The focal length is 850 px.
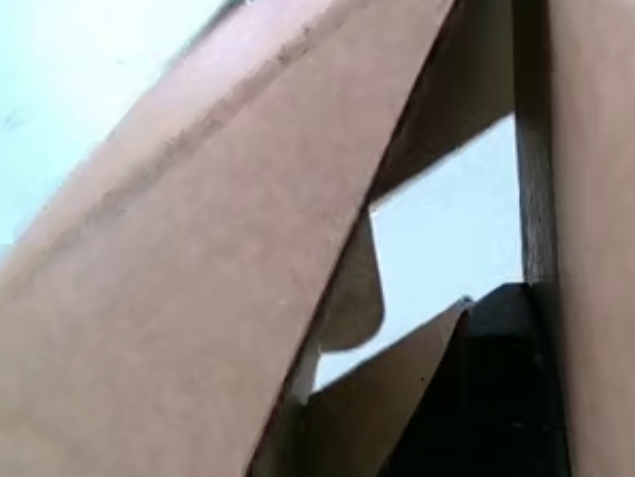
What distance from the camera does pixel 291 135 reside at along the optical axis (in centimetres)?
5.4

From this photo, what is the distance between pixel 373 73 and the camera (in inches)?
2.12

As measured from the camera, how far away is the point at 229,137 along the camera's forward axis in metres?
0.055

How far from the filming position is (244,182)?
5.5 cm

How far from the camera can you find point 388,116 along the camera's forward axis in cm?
5.4

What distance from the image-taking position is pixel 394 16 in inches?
2.12

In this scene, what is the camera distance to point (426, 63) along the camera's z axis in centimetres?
5.4

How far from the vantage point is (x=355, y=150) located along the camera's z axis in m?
0.054

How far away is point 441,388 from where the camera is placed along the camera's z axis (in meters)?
0.072
